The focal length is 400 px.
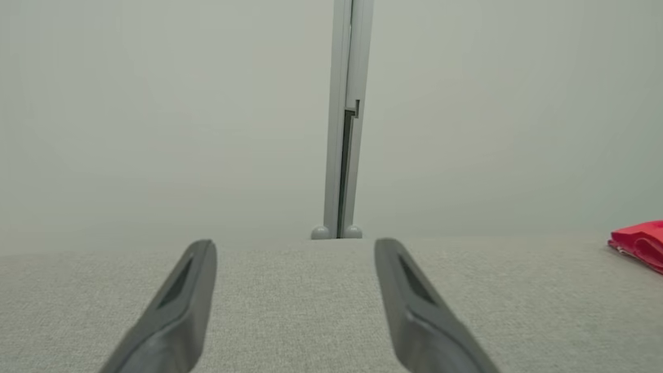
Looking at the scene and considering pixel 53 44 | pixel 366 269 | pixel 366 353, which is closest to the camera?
pixel 366 353

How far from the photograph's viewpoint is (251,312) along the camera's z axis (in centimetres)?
33.6

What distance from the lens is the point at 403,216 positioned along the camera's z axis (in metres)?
0.879

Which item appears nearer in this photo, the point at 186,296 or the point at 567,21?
the point at 186,296

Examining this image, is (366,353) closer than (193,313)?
No

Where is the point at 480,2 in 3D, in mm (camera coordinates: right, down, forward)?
(267, -331, 761)

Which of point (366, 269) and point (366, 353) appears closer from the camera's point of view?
point (366, 353)

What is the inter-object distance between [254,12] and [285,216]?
38.5 centimetres

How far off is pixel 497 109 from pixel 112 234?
2.656 feet

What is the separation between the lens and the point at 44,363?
0.869 ft

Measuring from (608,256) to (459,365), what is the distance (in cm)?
53.8

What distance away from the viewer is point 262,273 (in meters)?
0.404

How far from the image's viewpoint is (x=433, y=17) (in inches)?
29.89

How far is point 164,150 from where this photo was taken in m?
0.740

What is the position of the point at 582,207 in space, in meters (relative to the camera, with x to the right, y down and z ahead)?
(0.564, 0.049, 0.924)

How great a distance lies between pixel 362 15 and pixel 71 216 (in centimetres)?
66.8

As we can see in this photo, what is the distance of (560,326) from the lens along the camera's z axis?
0.340 meters

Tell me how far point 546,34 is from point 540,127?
17.7 centimetres

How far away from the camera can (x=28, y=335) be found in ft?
0.966

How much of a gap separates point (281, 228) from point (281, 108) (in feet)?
0.804

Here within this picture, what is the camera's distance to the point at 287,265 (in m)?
0.426

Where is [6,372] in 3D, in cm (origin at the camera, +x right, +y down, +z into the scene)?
(-23.3, 13.2, 25.4)

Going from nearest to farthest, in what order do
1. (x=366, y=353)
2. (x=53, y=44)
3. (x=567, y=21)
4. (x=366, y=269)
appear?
1. (x=366, y=353)
2. (x=366, y=269)
3. (x=53, y=44)
4. (x=567, y=21)
